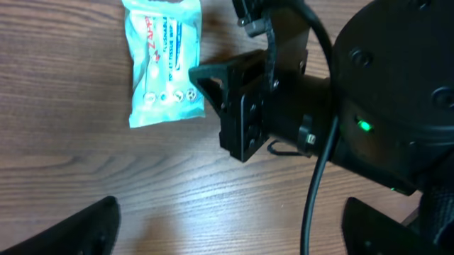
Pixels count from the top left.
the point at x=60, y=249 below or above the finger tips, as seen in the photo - below
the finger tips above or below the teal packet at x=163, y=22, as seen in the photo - below
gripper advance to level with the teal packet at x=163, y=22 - 7 inches
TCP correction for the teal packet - left 2 inches, up 3 inches
